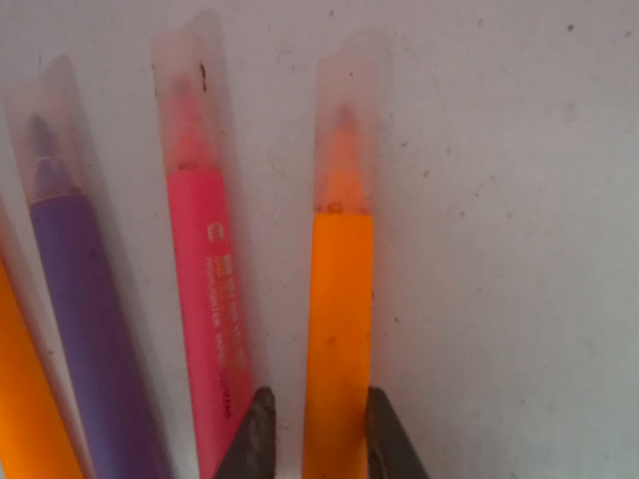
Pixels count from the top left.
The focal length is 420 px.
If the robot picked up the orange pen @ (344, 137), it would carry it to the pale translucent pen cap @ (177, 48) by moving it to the left in the frame.
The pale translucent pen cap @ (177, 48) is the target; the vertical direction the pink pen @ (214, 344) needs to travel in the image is up.
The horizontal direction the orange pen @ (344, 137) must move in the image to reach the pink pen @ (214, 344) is left.
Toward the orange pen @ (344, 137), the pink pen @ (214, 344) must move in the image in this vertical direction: up.
